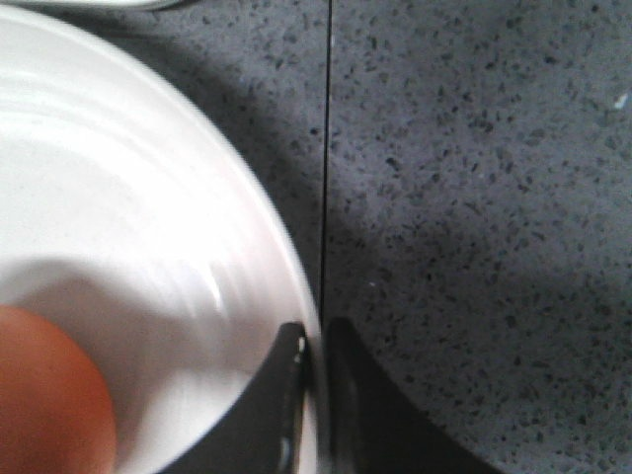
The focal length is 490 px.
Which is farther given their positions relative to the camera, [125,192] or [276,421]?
[125,192]

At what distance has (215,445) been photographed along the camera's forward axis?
0.222 feet

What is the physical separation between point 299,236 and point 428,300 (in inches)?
1.61

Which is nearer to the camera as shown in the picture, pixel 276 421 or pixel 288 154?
pixel 276 421

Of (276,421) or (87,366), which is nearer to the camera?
(276,421)

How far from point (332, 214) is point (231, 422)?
0.07 meters

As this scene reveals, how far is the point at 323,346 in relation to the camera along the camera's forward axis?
0.10 meters

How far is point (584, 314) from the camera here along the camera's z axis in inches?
5.34

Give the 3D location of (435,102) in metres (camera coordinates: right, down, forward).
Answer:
(0.034, -0.034, 0.136)

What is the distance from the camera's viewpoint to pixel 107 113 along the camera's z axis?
0.423 ft

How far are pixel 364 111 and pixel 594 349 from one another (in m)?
0.09

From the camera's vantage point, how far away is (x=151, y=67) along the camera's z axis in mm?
140

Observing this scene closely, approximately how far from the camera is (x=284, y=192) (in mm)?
139

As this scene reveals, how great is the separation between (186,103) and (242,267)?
0.04 meters

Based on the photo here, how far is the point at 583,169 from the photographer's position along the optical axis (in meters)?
0.13

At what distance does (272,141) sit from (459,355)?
0.265 feet

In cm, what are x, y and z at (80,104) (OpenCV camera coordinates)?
(-6.2, -3.2, 13.0)

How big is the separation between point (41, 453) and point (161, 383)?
0.04 meters

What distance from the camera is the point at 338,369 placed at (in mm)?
92

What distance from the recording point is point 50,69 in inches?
4.97

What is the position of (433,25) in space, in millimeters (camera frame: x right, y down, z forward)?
(33, -55, 135)
